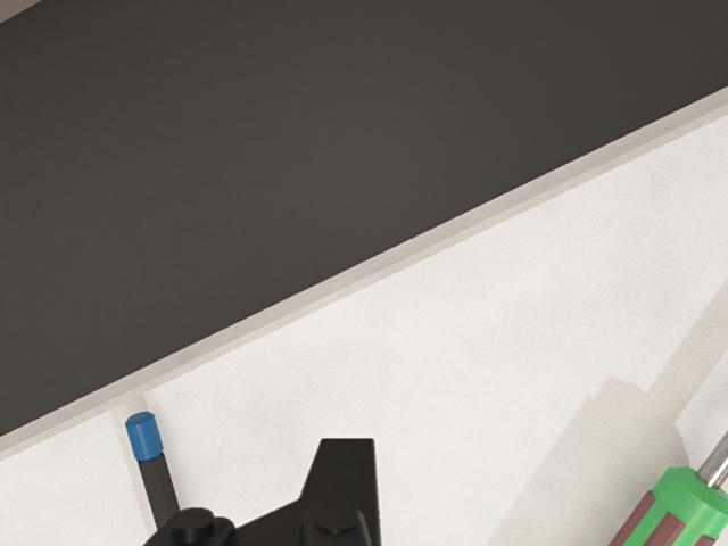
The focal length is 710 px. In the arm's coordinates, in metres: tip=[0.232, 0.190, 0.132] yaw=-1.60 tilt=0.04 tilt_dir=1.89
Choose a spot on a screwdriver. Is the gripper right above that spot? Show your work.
Screwdriver: at (681, 506)
Where the gripper would land: (510, 332)
Gap right in the image ≈ 0.040 m
Gap up in the image ≈ -0.038 m
Image right, in the arm's axes = (cos(yaw), sin(yaw)) = (cos(-1.60), sin(-1.60)) = (-0.029, -1.000)
Image up, in the arm's axes = (-sin(yaw), cos(yaw)) = (1.000, -0.029)
Move = gap right × image right + gap up × image up = 0.040 × (-0.029, -1.000) + (-0.038) × (1.000, -0.029) = (-0.039, -0.039) m
Target = tip + move = (0.232, 0.190) + (-0.039, -0.039) = (0.193, 0.151) m
Distance to move = √((-0.039)² + (-0.039)²) = 0.055 m
Lined up (within 0.02 m)? 0.055 ≥ 0.02, so no
